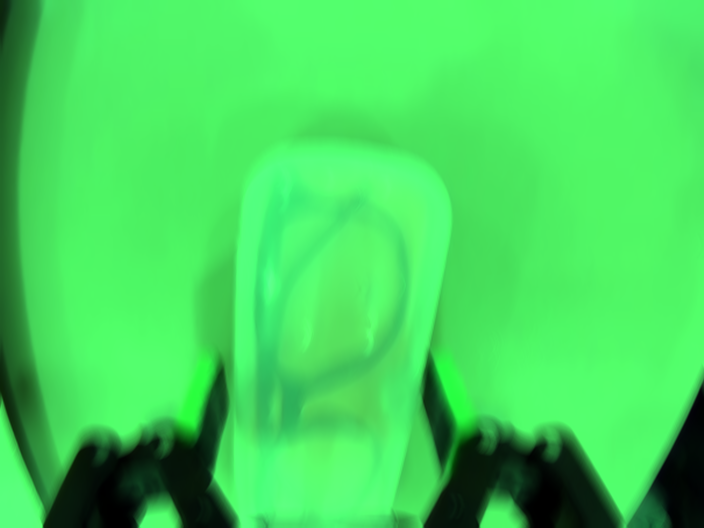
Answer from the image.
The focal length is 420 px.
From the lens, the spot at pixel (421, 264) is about 13.8 cm away.
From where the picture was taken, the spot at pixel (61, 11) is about 11.8 cm away.
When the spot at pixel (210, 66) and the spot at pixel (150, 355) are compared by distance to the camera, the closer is the spot at pixel (210, 66).
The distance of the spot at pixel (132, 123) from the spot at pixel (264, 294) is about 7.9 cm.
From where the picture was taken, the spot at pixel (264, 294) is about 13.7 cm away.
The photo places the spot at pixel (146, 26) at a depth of 12.3 cm.
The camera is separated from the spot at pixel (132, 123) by 13.1 cm.
